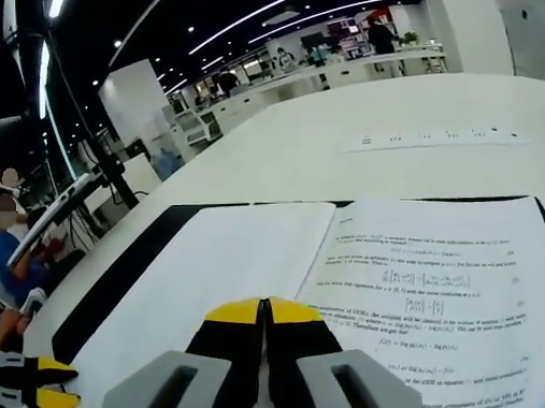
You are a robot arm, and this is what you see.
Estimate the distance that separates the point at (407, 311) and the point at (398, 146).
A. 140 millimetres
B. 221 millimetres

B

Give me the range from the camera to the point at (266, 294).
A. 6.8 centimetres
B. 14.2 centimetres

B

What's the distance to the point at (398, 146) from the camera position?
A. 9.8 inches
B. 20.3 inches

A

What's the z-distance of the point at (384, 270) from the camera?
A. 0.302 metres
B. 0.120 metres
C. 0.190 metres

B

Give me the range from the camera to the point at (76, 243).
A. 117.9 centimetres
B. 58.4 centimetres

A

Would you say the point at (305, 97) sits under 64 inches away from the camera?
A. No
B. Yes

B

